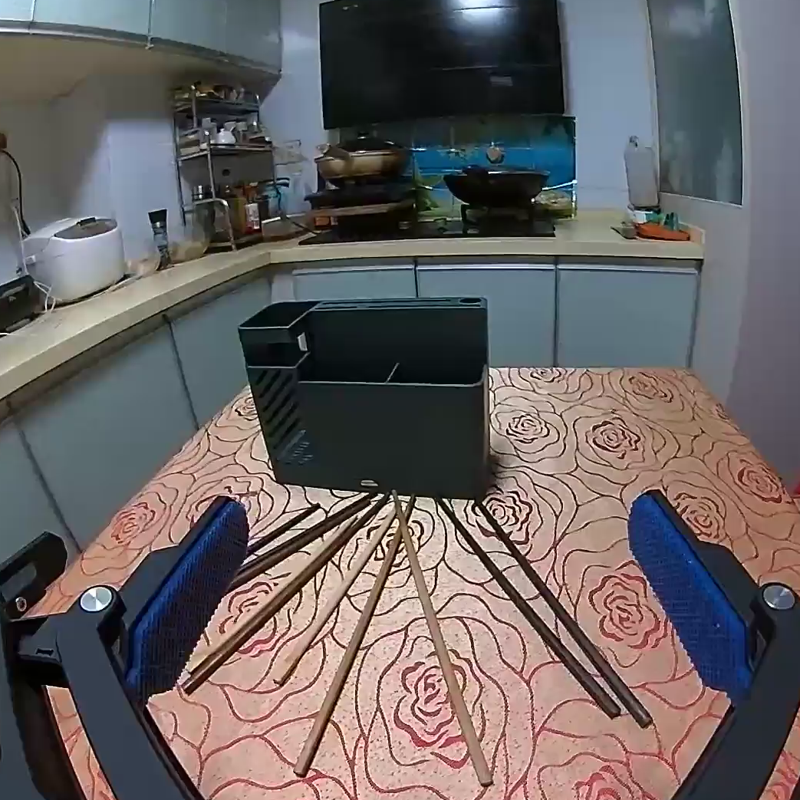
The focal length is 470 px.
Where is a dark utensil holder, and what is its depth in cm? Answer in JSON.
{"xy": [372, 393], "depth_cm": 37.8}
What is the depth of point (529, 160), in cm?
154.7
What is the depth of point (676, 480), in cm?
40.0
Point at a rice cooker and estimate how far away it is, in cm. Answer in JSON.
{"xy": [74, 258], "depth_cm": 87.8}
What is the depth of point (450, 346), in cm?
39.9
